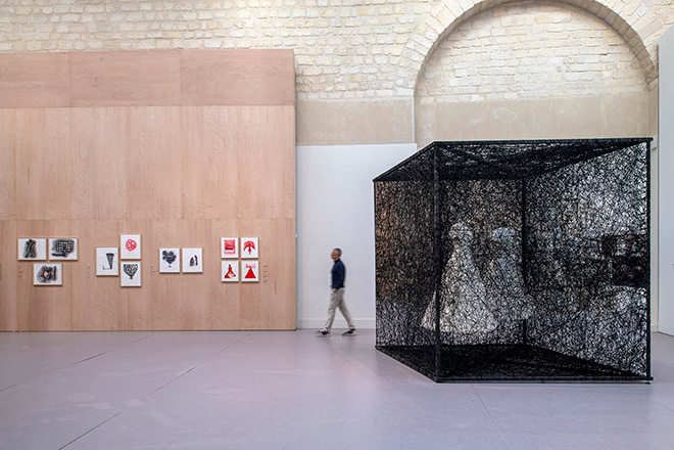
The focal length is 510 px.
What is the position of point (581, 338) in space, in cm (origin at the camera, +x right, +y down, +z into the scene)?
(325, 150, 675)

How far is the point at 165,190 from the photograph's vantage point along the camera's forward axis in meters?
10.1

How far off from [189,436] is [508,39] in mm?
9601

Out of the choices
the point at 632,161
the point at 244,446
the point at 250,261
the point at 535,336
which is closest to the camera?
the point at 244,446

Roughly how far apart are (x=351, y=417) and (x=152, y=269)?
661cm

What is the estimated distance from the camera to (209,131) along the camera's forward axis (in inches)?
398

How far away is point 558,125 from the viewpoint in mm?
10273

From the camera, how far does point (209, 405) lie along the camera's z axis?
5086mm

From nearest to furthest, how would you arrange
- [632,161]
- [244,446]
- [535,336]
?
[244,446] < [632,161] < [535,336]

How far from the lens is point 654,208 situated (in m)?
9.90

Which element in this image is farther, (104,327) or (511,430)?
(104,327)

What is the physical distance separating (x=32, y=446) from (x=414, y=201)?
499 centimetres

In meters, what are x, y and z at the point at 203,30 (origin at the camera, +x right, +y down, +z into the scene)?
(-2.78, -4.05, 10.57)

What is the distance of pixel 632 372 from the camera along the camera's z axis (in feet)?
19.6

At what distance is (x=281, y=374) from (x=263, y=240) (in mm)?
4010

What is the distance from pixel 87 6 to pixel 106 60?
4.86 feet

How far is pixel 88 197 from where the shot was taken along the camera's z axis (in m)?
10.1

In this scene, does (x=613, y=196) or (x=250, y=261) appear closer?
(x=613, y=196)

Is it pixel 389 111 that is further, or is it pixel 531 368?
pixel 389 111

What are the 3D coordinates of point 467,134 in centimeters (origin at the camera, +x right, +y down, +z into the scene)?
(269, -187, 1048)

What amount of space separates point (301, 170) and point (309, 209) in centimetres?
82

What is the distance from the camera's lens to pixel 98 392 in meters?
5.63

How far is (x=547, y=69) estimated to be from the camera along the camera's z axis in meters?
10.4
